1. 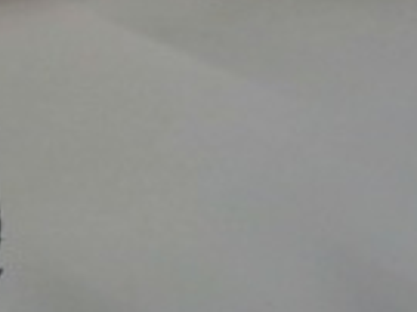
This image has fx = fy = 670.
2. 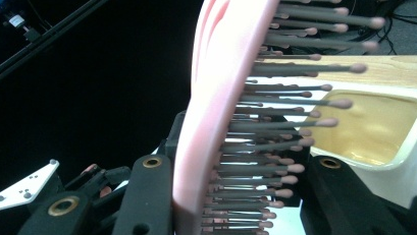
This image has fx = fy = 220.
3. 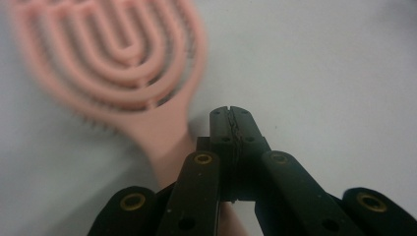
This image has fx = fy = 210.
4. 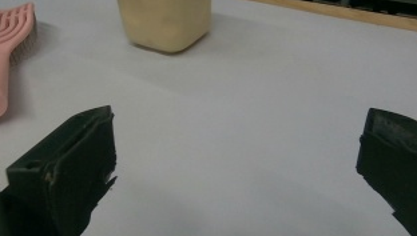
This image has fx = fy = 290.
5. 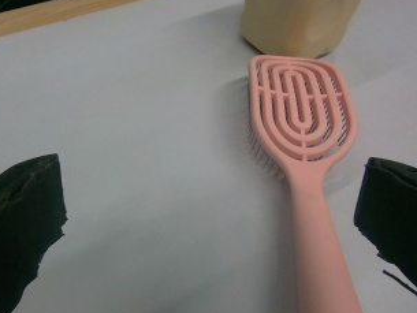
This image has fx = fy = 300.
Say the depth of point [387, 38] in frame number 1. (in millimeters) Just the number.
275
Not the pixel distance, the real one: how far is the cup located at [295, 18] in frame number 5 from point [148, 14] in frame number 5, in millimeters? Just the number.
180
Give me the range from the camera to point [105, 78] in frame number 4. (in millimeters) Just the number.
281
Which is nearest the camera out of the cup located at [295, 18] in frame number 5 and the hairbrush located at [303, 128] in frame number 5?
hairbrush
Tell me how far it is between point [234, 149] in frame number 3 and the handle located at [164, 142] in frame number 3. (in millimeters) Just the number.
30
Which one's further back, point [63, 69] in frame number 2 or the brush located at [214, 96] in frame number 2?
point [63, 69] in frame number 2
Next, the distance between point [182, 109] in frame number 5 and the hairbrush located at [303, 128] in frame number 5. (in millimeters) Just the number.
101
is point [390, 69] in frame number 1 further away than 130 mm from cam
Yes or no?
yes
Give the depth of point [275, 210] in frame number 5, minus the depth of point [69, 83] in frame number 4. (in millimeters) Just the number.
-69
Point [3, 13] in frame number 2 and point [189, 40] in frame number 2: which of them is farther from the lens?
point [189, 40] in frame number 2
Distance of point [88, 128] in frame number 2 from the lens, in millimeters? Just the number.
1043
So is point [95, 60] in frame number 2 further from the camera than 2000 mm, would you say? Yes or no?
no
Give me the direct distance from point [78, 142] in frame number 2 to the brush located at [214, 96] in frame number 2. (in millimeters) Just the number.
1167
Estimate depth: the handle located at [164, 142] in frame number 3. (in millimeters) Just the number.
89
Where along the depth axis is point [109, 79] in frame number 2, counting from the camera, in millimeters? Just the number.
1030
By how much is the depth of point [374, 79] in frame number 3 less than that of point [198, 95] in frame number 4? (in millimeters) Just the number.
89
